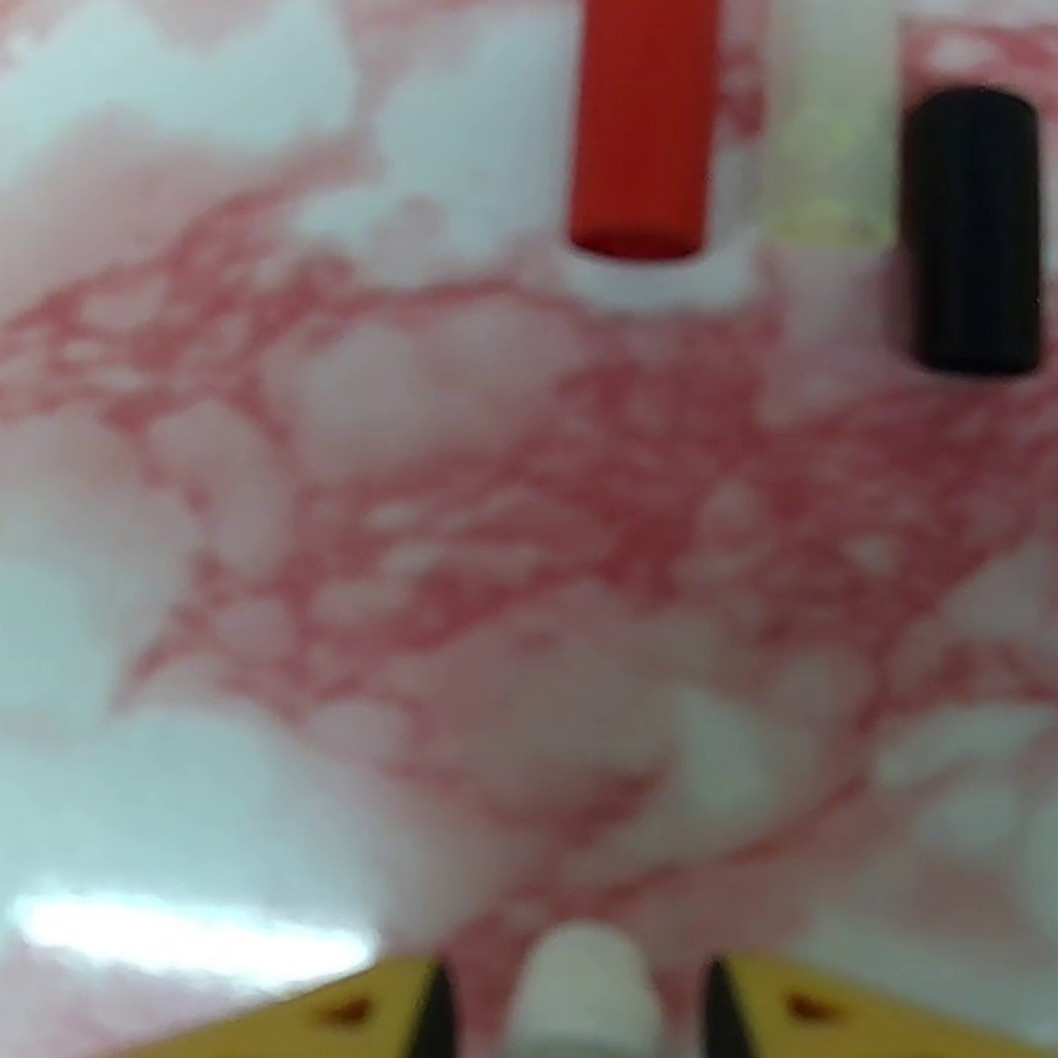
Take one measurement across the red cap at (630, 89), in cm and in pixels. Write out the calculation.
Actual span ≈ 1.5 cm
Edge pixels: (577, 86), (718, 94)
Span in the image = √((718 - 577)² + (94 - 86)²) = 141 px
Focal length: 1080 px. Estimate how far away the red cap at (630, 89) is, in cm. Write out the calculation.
Depth = focal length × actual span / span in the image = 1080 × 1.5 / 141 = 11.5 cm
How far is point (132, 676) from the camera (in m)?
0.122
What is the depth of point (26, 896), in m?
0.121
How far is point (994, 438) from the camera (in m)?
0.118
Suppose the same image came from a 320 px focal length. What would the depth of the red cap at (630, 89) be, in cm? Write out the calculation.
Depth = focal length × actual span / span in the image = 320 × 1.5 / 141 = 3.4 cm
